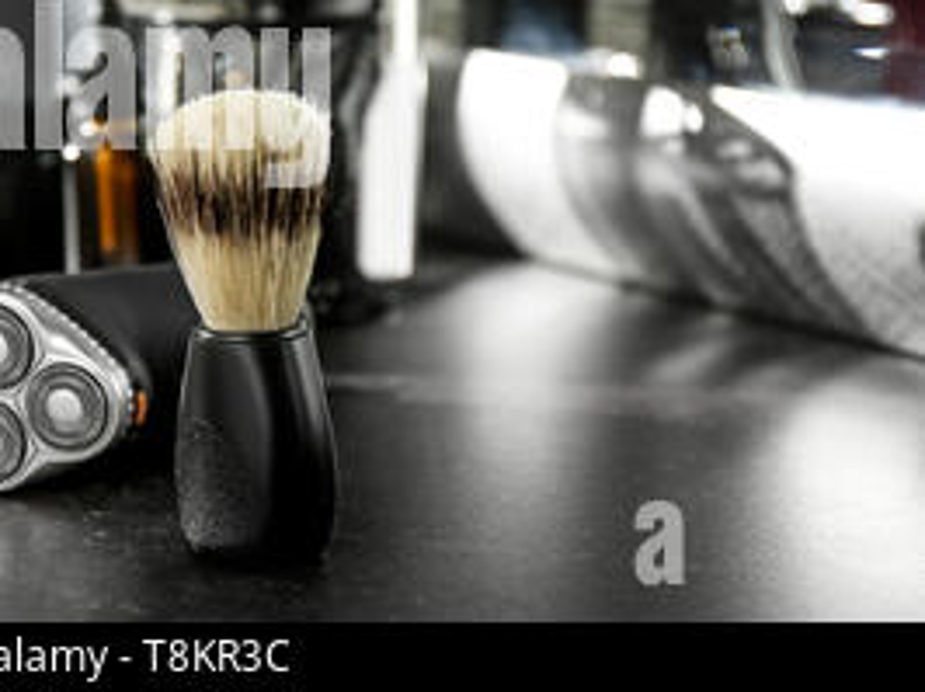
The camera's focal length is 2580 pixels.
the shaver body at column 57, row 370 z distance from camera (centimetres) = 62.0
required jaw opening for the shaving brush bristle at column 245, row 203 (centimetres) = 3.5
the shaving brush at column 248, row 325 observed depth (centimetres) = 57.3
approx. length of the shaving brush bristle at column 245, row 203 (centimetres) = 5.2
